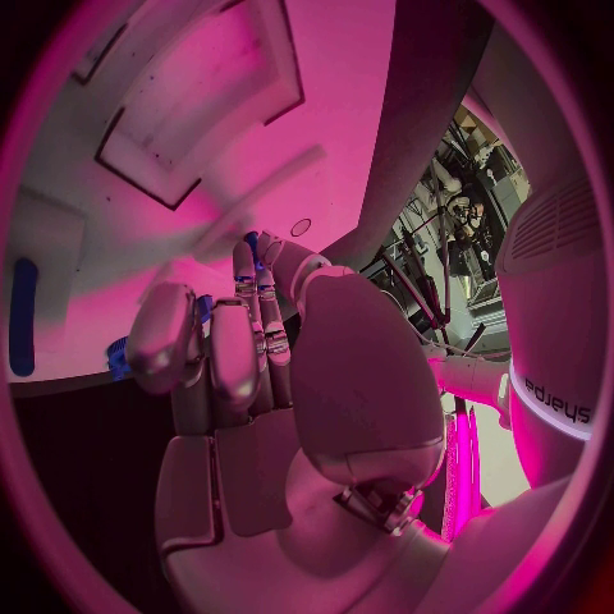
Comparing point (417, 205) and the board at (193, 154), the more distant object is point (417, 205).
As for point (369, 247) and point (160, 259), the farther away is point (369, 247).
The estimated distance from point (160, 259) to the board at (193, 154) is 0.077m.
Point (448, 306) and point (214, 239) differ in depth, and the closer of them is point (214, 239).
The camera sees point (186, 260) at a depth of 0.113m.
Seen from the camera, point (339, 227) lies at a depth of 0.221m.
